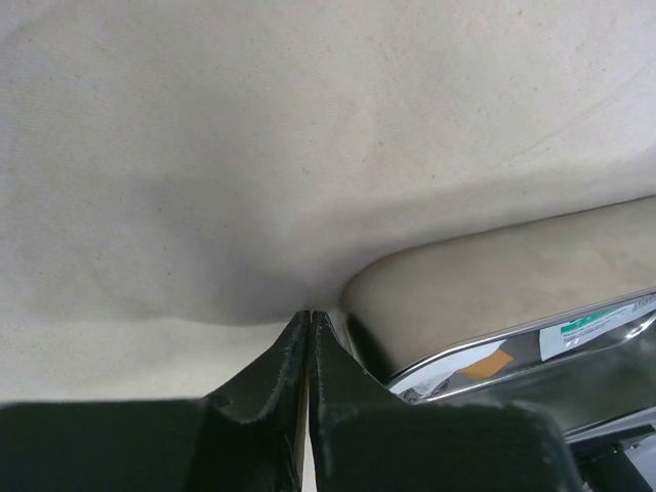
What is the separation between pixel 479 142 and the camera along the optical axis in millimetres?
116

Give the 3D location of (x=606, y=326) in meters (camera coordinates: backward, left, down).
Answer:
(-0.222, -0.153, 0.043)

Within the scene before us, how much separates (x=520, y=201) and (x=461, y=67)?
0.060m

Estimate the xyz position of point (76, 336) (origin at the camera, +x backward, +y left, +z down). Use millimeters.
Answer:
(-121, 79, 27)

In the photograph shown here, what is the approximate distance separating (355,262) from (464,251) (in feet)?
0.122

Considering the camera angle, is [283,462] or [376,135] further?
[376,135]

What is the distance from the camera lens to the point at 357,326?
131 mm

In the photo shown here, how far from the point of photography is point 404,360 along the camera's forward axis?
111 millimetres

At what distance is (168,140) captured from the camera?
0.295 feet

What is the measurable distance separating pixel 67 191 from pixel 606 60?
0.143 metres

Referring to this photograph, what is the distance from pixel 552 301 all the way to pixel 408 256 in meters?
0.045

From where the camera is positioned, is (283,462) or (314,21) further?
(314,21)

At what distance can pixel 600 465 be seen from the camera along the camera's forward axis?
0.509 m

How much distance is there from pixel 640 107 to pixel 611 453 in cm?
56.4

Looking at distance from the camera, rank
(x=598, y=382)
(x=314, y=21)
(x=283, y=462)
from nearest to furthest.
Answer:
(x=283, y=462)
(x=314, y=21)
(x=598, y=382)

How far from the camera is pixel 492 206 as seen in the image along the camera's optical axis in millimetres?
137

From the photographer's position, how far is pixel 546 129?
12.0 centimetres

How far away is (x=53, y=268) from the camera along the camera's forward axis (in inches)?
4.07

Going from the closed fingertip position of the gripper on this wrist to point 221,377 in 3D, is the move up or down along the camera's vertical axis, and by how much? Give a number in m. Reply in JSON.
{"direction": "down", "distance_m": 0.027}

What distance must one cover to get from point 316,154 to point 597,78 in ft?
0.272

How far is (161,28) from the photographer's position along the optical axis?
0.075m

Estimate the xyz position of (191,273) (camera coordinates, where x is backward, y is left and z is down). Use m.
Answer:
(-0.117, 0.042, 0.007)

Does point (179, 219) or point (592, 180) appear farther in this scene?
point (592, 180)

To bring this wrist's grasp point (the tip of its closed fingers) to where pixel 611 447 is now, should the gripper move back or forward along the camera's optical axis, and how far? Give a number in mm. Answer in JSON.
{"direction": "forward", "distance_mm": 368}

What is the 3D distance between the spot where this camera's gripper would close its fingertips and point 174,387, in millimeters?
63

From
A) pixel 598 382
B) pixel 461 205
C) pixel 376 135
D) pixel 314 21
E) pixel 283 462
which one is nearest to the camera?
pixel 283 462

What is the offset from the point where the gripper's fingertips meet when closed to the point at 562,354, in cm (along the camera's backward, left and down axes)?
(-8.6, -14.3, 3.8)
